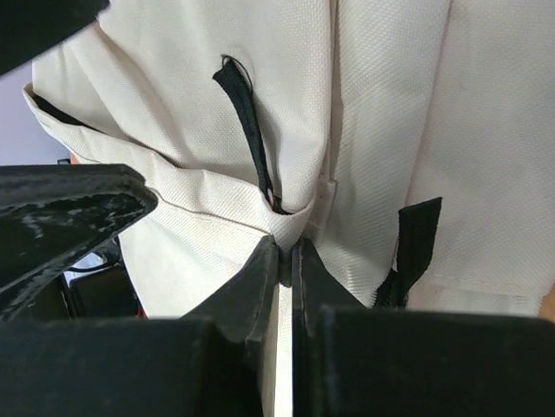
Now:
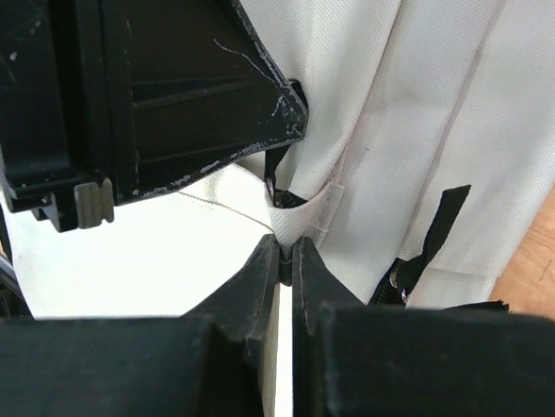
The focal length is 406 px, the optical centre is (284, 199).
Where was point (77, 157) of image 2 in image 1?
moved
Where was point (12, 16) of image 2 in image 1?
moved
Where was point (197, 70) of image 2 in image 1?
moved
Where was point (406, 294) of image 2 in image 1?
hidden
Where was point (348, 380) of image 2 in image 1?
on the gripper
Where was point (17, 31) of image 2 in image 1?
moved
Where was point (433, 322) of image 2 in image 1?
on the gripper
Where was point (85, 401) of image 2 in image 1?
on the gripper
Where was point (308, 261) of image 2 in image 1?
on the gripper
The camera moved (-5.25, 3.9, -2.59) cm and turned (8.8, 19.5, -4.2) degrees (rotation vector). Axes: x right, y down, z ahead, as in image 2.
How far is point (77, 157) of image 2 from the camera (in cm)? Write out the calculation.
Match in image 1: it moved, so can't triangulate
Depth ≈ 8.9 cm
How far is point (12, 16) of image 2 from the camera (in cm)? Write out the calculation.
Match in image 1: it moved, so can't triangulate
Depth ≈ 6.4 cm
